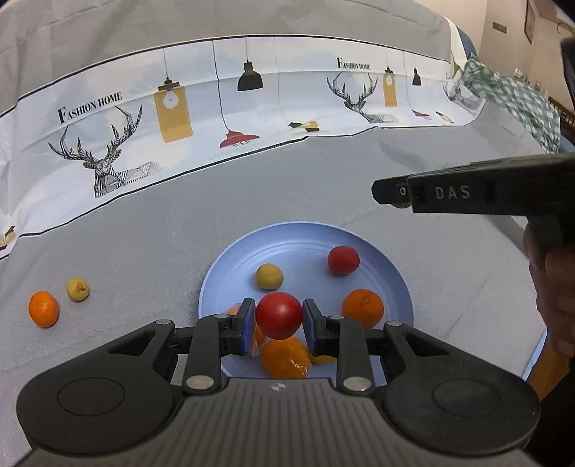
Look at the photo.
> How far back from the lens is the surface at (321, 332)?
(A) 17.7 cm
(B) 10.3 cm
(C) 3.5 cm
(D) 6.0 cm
B
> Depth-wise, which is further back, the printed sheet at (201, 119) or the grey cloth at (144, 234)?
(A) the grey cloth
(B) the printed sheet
B
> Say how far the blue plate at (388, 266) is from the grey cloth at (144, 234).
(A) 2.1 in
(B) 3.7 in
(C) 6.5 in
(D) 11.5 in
D
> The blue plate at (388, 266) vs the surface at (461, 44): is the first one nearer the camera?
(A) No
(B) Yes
B
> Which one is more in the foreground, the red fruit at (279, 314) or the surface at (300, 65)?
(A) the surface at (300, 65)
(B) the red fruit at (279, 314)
B
